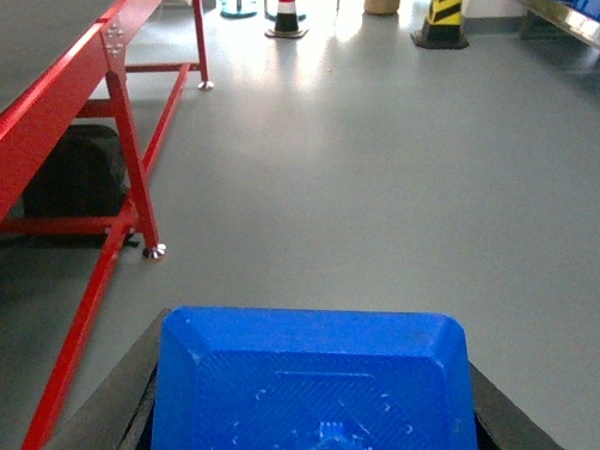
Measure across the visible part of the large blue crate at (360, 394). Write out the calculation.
Physical size: about 4.3 cm
Edges: (157, 394), (471, 394)
Apparent size = 471 - 157 = 314 px
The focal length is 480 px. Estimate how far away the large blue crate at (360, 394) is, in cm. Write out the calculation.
Depth = focal length * physical size / apparent size = 480 * 4.3 / 314 = 6.6 cm
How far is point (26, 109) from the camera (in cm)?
78.0
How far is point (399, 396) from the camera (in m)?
0.062
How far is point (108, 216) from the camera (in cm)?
163.7
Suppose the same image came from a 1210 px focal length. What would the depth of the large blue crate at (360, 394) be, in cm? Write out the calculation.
Depth = focal length * physical size / apparent size = 1210 * 4.3 / 314 = 16.6 cm
